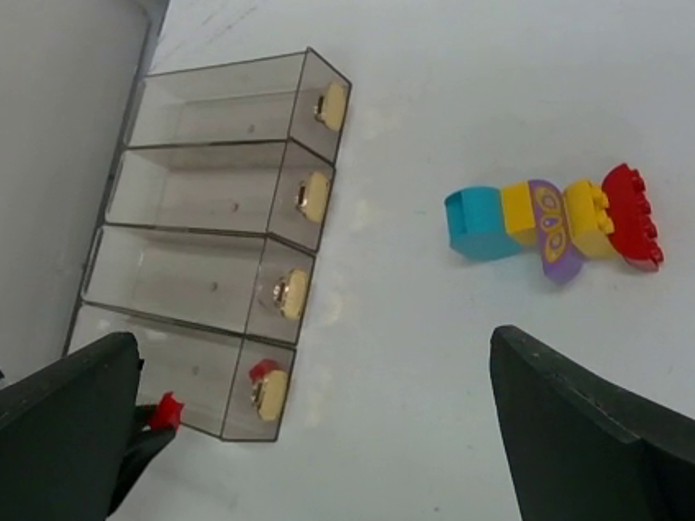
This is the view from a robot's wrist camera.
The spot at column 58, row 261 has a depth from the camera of 789 millimeters.
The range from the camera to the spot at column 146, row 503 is 590 millimeters.
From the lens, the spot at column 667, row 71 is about 429 millimeters away.
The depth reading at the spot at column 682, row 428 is 88 millimeters.
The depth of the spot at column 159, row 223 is 675 millimeters.
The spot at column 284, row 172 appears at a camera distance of 506 millimeters.
